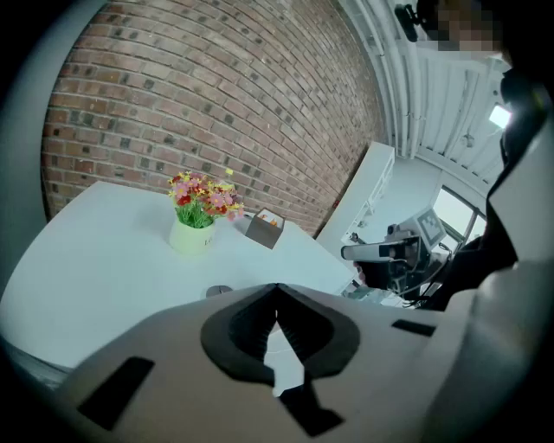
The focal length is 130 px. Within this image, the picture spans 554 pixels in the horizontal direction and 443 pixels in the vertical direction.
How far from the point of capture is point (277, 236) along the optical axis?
0.497 meters

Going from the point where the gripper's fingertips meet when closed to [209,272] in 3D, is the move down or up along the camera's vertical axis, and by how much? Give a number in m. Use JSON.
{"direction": "down", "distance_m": 0.070}

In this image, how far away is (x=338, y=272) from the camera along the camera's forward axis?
0.607 metres

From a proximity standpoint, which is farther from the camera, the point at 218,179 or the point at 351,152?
the point at 351,152

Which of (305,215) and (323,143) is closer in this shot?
(323,143)

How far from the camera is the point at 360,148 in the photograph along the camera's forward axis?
3.888ft

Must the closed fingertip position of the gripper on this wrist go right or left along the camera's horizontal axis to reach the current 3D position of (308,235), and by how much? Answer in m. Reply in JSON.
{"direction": "right", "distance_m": 0.226}

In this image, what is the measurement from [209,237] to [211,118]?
1.600ft

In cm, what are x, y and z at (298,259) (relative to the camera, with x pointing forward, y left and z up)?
(55.0, -9.4, -16.7)

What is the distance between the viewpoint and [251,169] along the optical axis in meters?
0.664

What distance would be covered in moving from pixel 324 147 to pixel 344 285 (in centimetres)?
92.5

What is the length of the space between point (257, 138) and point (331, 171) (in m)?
0.788

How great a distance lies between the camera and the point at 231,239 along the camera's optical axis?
0.448m

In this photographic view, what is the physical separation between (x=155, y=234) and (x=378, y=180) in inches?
65.14

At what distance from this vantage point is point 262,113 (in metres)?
0.528

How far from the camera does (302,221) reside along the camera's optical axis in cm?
123.0

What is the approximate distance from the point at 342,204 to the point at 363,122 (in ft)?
2.970

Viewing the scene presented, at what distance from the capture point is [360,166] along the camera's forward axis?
4.042ft

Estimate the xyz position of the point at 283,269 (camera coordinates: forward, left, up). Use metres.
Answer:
(0.435, -0.024, -0.169)

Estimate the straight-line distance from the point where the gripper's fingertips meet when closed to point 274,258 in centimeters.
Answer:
37.2

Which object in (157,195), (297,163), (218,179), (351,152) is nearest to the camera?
(157,195)

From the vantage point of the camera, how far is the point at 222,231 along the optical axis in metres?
0.462

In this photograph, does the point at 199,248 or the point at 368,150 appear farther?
the point at 368,150

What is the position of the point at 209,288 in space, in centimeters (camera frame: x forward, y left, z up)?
(23.3, 13.6, -13.9)

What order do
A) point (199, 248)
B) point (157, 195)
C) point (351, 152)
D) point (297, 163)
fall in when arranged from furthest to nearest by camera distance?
point (351, 152) → point (297, 163) → point (157, 195) → point (199, 248)

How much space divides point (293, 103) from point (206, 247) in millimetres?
811

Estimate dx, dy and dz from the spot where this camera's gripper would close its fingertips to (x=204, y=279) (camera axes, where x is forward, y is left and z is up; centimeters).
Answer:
(14.7, 16.8, -7.7)
